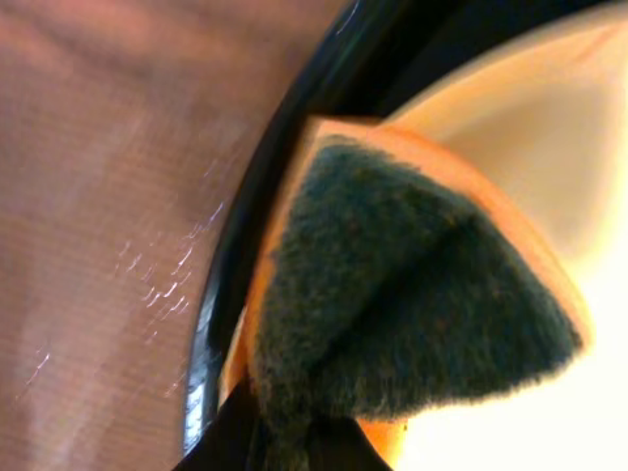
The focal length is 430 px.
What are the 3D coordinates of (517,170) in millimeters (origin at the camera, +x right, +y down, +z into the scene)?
(50, -16, 107)

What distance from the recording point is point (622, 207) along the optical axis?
0.358ft

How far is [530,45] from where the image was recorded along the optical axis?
96 millimetres

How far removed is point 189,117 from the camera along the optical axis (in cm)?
10.8

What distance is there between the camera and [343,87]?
0.101 m

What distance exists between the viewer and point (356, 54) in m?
0.099

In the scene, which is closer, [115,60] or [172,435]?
[115,60]

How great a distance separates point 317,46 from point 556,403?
0.118 m

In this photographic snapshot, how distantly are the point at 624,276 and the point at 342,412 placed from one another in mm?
89

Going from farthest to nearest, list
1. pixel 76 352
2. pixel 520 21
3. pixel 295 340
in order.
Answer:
pixel 76 352 → pixel 520 21 → pixel 295 340

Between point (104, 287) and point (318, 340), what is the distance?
7.6cm

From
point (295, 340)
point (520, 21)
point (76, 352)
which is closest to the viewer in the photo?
point (295, 340)

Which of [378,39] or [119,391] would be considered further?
[119,391]

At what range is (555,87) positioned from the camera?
99 mm

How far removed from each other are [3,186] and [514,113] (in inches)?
5.36

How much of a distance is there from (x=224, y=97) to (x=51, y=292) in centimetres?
7.6

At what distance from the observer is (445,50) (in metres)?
0.098

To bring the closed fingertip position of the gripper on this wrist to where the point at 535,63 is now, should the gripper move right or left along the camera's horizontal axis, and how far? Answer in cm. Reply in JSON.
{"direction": "right", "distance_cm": 5.6}

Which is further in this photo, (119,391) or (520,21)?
(119,391)

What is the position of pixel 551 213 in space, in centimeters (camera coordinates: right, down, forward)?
(5.9, -0.5, 11.0)

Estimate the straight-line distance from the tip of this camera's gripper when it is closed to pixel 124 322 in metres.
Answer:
0.055

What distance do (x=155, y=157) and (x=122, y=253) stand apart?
0.029 m

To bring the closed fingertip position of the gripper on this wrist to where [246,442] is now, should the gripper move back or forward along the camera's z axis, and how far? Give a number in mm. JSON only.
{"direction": "back", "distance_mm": 33}

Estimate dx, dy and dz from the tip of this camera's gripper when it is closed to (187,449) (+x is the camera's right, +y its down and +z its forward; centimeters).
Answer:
(-3.1, 3.1, 3.1)

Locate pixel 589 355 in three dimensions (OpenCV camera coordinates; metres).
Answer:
(0.076, 0.033, 0.121)

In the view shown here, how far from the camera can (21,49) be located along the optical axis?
0.347ft

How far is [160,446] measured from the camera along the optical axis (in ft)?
0.423
